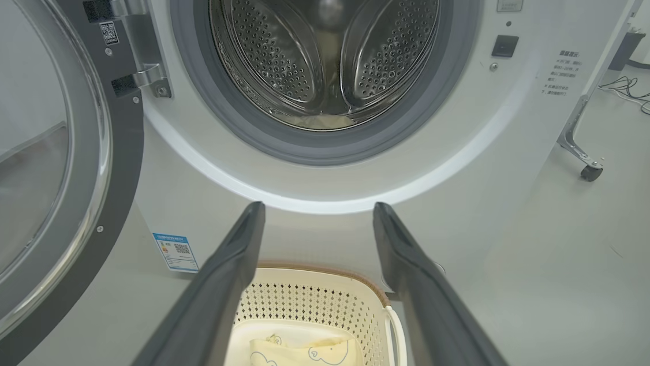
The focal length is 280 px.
**Question:** Need to know how much deeper pixel x=142, y=312 is than pixel x=231, y=146. Roughly is fine.
**Answer:** About 13 cm

**Question:** what is distance between pixel x=249, y=352 and pixel x=130, y=23
Roughly is fine.
**Answer:** About 50 cm

**Question:** Compute the depth of pixel x=249, y=352 in camera coordinates. Roughly is fine.
**Answer:** About 47 cm

**Question:** Which is closer: pixel x=523, y=245, pixel x=130, y=23?
**Answer:** Pixel x=130, y=23

**Question:** How far does pixel x=232, y=212 lie from the point of view of this shot? Roughly is fine.
**Answer:** About 45 cm

**Question:** Give the depth of pixel x=548, y=357 relative to the camera. Roughly is fine.
**Answer:** About 50 cm

**Question:** Can you measure pixel x=232, y=212 to pixel x=523, y=245? Roughly is fine.
**Answer:** About 70 cm

**Question:** Work out how far pixel x=548, y=357 is from pixel x=142, y=312. Roughly is fine.
**Answer:** About 74 cm

